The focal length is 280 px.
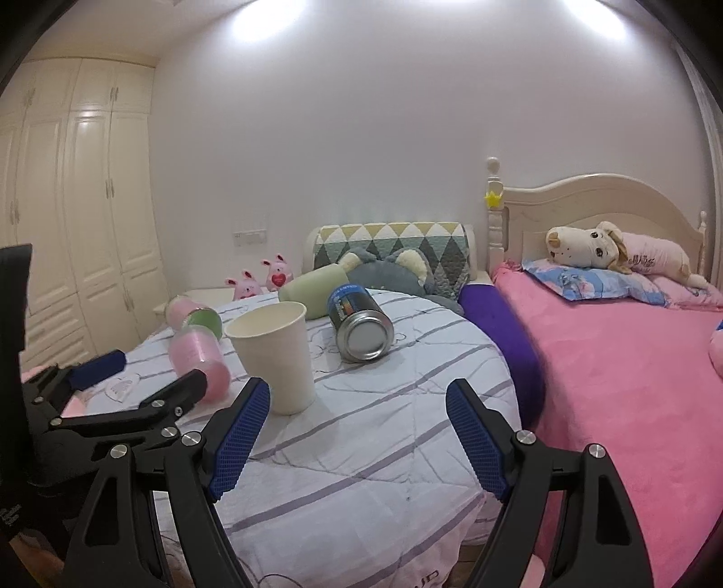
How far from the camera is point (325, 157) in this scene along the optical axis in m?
1.203

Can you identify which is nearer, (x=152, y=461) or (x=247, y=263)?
(x=152, y=461)

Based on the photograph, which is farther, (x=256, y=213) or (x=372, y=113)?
(x=256, y=213)

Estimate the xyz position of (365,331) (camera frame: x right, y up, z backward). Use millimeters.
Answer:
(9, -23, -296)

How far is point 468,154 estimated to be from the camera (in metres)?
1.032

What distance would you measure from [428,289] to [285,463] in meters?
0.892

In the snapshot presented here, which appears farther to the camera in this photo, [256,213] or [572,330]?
[256,213]

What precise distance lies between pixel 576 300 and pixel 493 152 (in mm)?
741

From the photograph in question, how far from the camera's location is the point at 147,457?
60mm

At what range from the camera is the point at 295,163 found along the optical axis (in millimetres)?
1248

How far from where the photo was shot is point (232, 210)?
1439 millimetres

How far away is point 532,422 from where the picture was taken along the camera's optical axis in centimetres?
51.7

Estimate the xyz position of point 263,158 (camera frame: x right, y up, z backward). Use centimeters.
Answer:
(-49.5, 80.6, -127.5)

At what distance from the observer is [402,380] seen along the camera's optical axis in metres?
0.269

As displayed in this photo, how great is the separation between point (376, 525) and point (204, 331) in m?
0.255

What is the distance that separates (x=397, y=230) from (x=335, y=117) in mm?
645

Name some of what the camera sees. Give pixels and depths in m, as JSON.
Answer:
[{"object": "metal can", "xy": [359, 327], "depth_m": 0.293}, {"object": "cup", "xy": [275, 358], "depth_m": 0.208}]

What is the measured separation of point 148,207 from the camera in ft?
5.128
